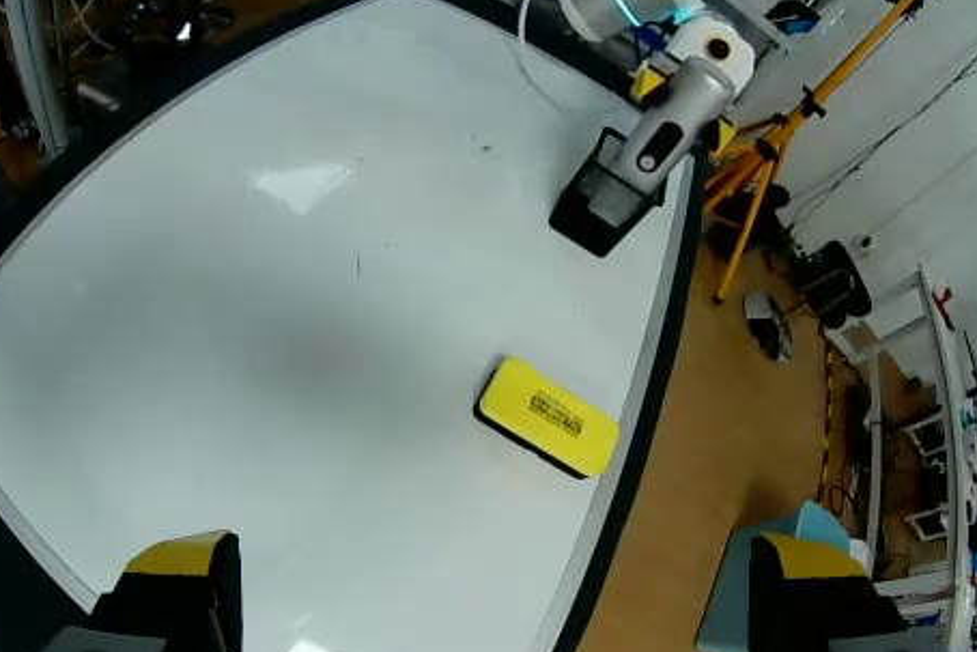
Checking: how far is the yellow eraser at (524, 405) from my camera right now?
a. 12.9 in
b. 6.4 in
a. 12.9 in

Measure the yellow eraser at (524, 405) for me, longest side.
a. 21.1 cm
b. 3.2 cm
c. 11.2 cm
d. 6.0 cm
c. 11.2 cm

